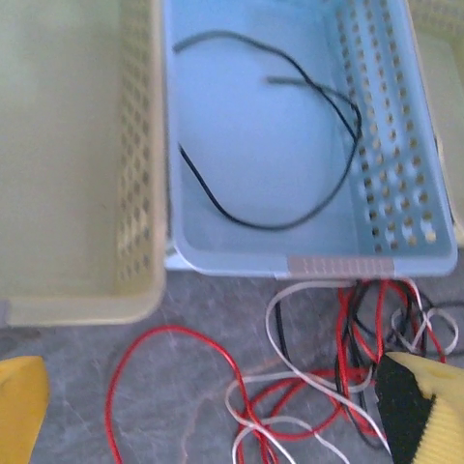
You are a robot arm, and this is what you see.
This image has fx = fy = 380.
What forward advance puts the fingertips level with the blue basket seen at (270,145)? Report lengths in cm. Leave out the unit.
25.7
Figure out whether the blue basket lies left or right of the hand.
right
